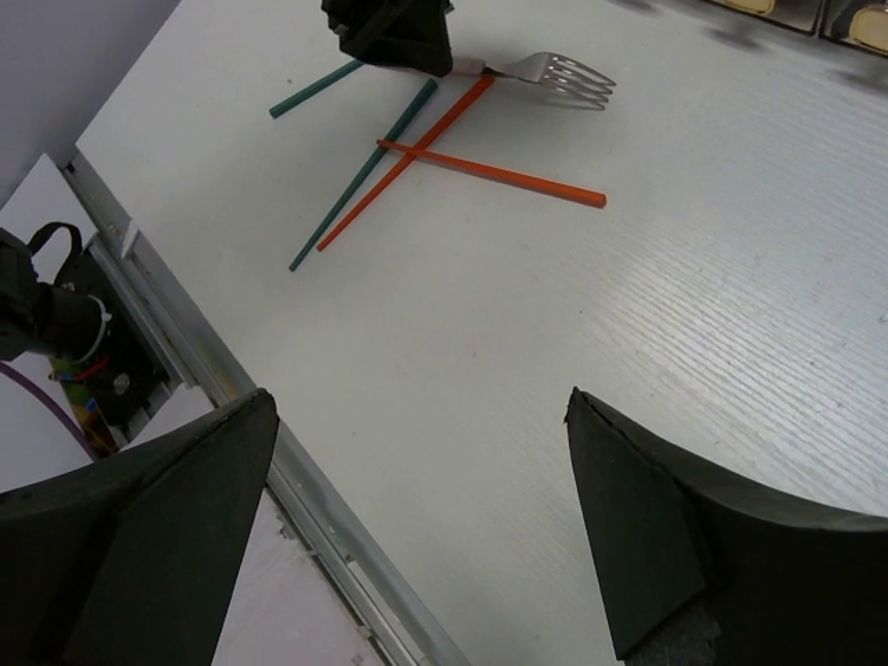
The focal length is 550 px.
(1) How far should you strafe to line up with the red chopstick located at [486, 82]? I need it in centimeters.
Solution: 3.5 cm to the right, approximately.
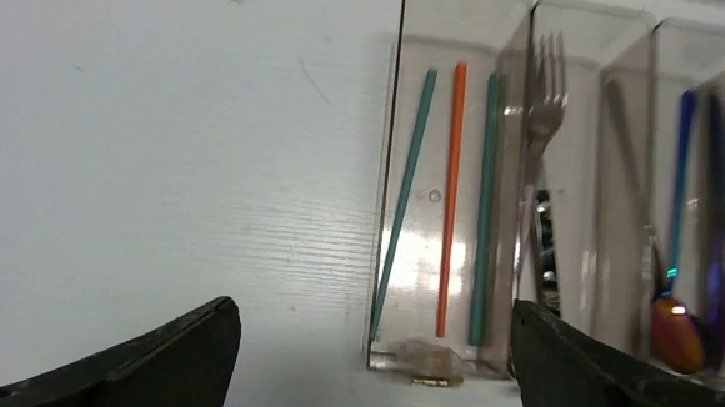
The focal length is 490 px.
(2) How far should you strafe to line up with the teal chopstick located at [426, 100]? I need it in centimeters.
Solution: 2.9 cm to the right, approximately.
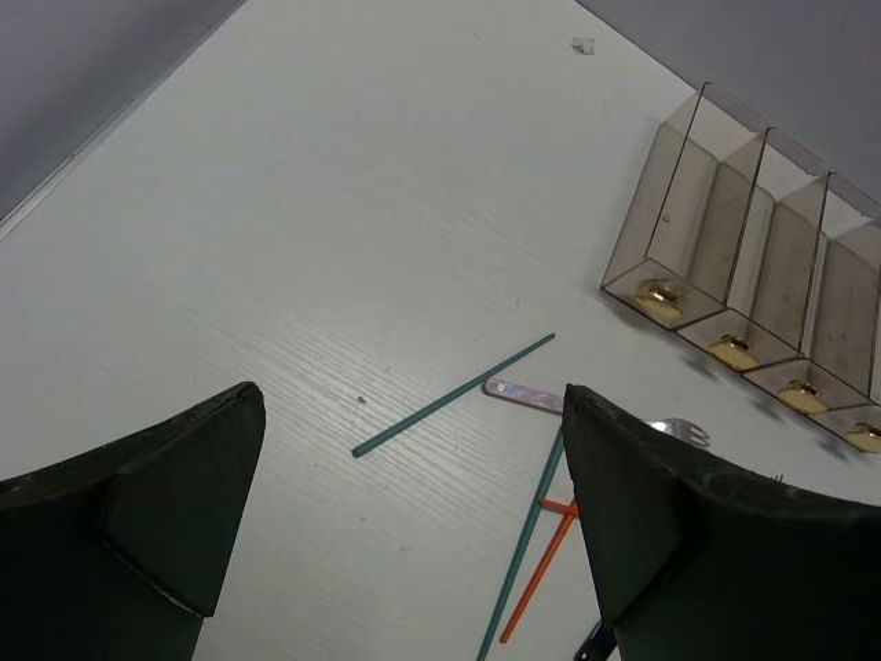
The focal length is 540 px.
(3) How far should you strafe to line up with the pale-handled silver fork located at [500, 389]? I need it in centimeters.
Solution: 5.8 cm to the right, approximately.
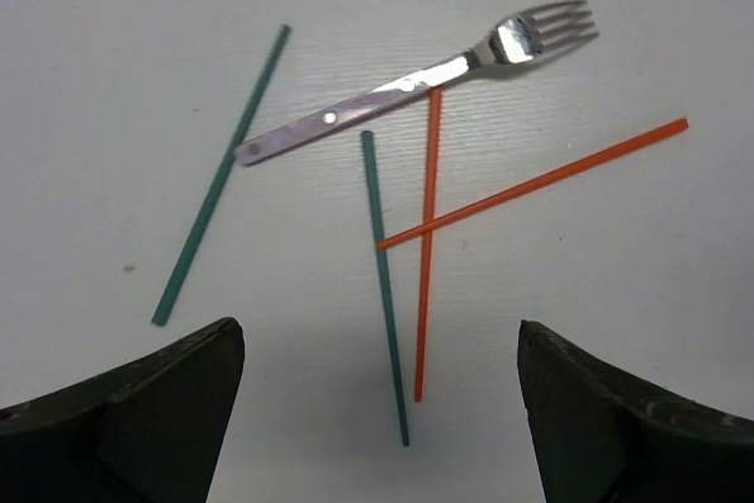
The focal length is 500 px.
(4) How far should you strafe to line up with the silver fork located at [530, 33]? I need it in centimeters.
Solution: 7.7 cm to the right, approximately.
